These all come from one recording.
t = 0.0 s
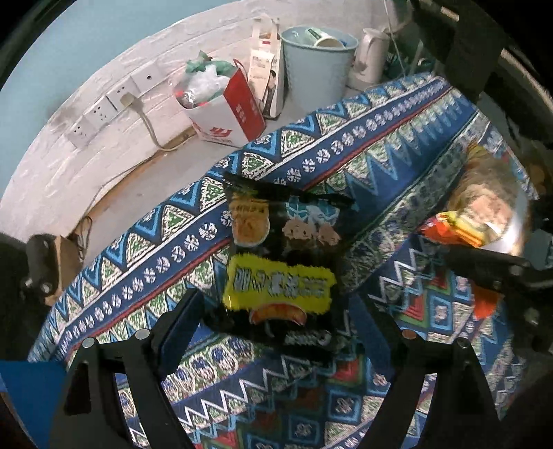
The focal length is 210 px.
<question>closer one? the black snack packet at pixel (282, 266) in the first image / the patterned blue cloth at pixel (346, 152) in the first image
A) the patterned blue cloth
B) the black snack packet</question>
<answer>B) the black snack packet</answer>
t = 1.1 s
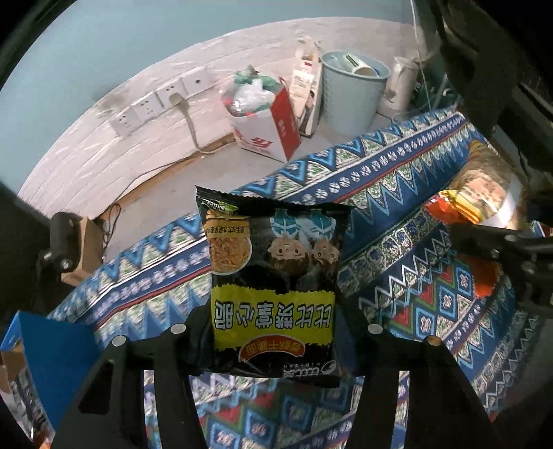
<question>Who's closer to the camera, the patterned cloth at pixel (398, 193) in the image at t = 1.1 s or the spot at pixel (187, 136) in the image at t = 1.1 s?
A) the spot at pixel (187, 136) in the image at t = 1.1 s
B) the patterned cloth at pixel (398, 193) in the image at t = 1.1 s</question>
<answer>B) the patterned cloth at pixel (398, 193) in the image at t = 1.1 s</answer>
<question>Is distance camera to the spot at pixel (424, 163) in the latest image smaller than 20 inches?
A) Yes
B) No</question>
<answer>A) Yes</answer>
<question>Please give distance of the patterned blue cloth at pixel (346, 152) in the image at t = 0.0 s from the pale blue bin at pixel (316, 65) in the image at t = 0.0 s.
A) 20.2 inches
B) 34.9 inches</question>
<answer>A) 20.2 inches</answer>
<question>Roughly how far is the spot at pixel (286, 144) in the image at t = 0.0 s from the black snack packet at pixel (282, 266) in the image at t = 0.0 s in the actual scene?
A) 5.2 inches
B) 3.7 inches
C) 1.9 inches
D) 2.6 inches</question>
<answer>B) 3.7 inches</answer>
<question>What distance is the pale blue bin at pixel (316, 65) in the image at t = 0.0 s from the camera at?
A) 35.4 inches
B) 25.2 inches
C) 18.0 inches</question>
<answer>C) 18.0 inches</answer>
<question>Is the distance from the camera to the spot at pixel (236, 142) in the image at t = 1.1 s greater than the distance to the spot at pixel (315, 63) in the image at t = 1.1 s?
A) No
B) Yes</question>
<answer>B) Yes</answer>
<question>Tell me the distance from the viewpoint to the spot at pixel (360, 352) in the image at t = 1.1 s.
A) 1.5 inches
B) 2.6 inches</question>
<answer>B) 2.6 inches</answer>
